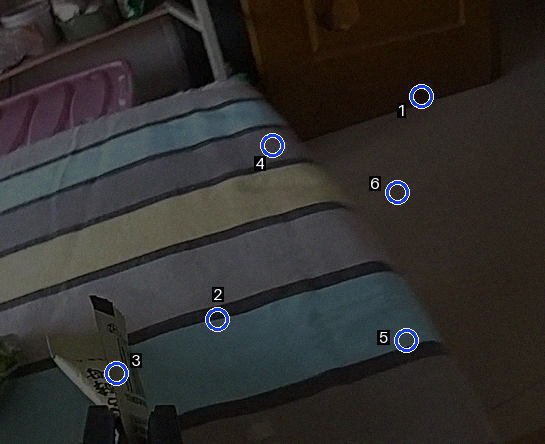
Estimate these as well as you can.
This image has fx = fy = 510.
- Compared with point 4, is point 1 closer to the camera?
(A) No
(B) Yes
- (A) No
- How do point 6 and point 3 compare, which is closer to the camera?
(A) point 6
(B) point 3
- (B) point 3
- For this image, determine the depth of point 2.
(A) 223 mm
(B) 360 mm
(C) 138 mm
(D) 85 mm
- (A) 223 mm
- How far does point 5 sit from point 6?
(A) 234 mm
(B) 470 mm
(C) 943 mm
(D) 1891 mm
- (C) 943 mm
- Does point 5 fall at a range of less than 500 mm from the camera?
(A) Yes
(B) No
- (A) Yes
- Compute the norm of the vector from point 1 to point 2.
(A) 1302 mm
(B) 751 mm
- (A) 1302 mm
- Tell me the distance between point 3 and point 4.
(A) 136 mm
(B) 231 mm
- (B) 231 mm
